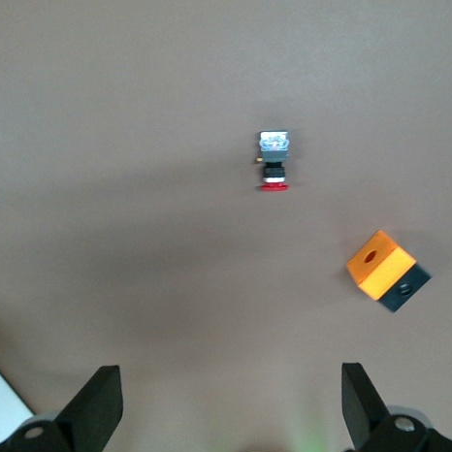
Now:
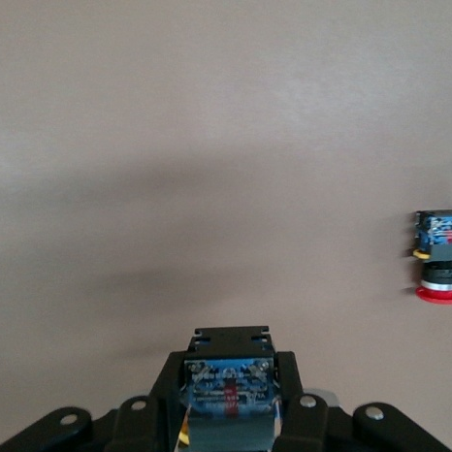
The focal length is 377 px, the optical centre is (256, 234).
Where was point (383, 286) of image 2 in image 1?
[242, 184]
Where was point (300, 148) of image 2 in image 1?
[180, 88]
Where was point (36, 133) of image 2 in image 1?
[12, 77]
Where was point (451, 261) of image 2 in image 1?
[279, 162]
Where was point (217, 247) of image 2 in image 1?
[131, 155]
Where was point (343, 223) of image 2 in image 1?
[212, 139]
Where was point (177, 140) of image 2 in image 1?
[101, 82]
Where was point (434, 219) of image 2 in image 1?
[263, 134]
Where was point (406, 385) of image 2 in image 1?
[265, 256]
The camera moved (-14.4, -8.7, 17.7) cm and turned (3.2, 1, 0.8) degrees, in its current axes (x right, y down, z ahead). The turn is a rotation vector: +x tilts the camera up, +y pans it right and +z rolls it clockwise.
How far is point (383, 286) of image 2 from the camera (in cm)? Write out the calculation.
Match in image 1: (242, 184)
Lens distortion: small
Without the rotation = (242, 184) rotated by (-3.2, -1, -0.8) degrees = (235, 206)
Parallax in x = 235 - 383 = -148 px
Pixels from centre = 235 - 256 = -21 px
Depth = (focal length × move right - pixels from centre × move ahead) / parallax = (377 × (-14.4) - (-21) × 17.7) / (-148) = (-5428.8 - (-371.7)) / (-148) = -5057.1 / (-148) = 34.2 cm
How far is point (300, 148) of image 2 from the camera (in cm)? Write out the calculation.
Match in image 1: (180, 88)
Lens distortion: small
Without the rotation = (180, 88) rotated by (-3.2, -1, -0.8) degrees = (173, 112)
Parallax in x = 173 - 300 = -127 px
Pixels from centre = 173 - 256 = -83 px
Depth = (focal length × move right - pixels from centre × move ahead) / parallax = (377 × (-14.4) - (-83) × 17.7) / (-127) = (-5428.8 - (-1469.1)) / (-127) = -3959.7 / (-127) = 31.2 cm
